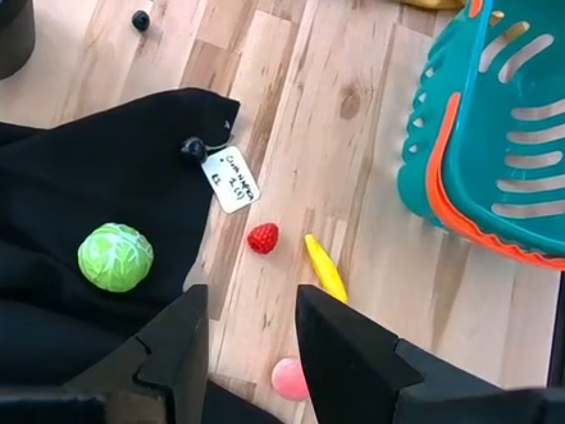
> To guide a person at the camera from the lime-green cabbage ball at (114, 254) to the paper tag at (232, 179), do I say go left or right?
right
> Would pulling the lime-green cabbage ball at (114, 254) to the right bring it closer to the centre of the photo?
yes
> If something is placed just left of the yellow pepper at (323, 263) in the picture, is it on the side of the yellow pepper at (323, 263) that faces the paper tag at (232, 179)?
yes
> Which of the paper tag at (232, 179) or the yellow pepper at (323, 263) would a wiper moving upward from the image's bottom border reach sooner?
the yellow pepper
